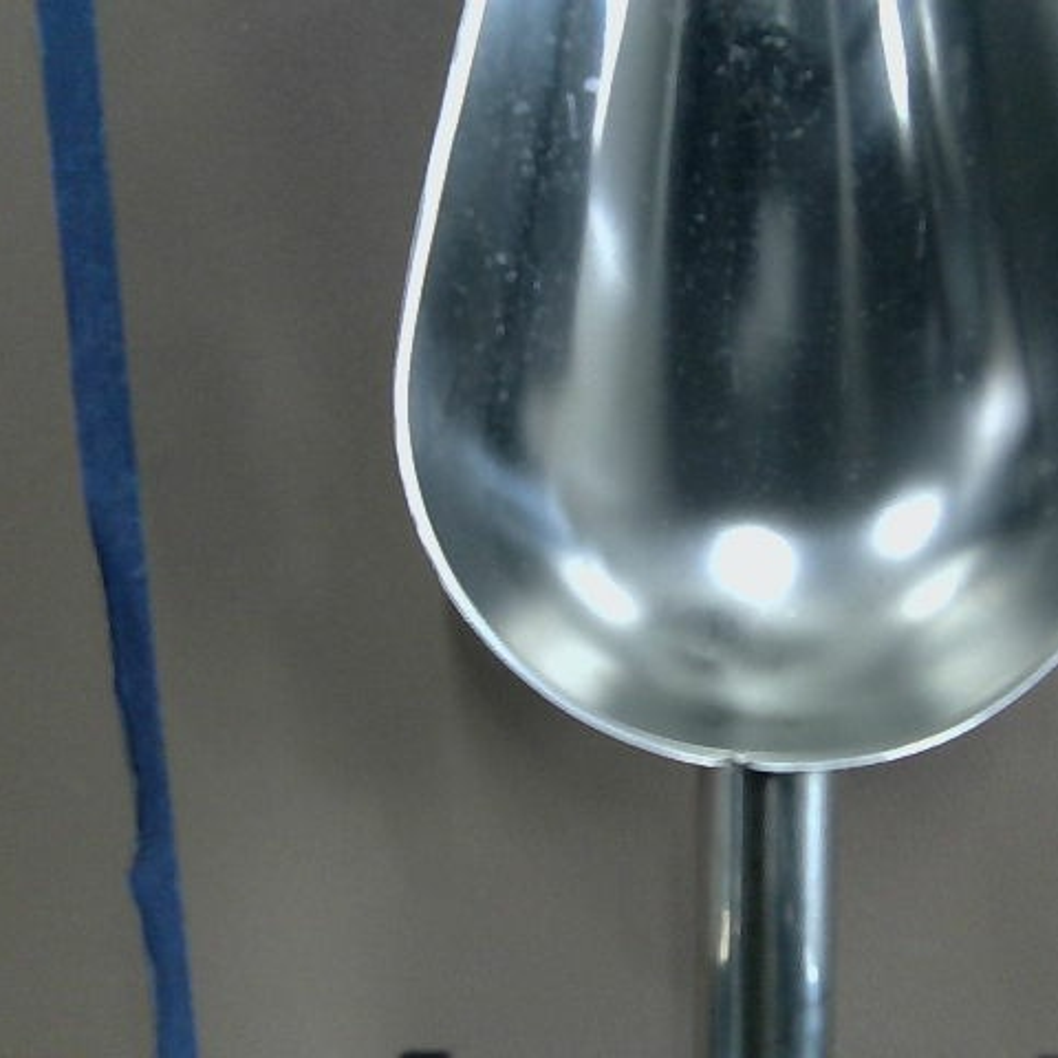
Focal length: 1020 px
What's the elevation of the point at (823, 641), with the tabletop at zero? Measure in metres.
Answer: 0.019 meters
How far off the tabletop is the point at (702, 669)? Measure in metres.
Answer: 0.025 meters
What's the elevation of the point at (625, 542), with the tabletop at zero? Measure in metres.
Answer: 0.017 meters
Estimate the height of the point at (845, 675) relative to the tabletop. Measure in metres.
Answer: 0.022 meters
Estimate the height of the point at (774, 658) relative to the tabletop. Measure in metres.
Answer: 0.021 meters
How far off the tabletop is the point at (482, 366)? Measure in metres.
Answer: 0.019 meters
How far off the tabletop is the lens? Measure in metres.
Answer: 0.174 meters
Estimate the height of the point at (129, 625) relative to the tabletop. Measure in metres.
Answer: 0.000 meters
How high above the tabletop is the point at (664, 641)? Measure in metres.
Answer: 0.023 meters
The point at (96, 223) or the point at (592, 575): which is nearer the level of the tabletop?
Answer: the point at (96, 223)
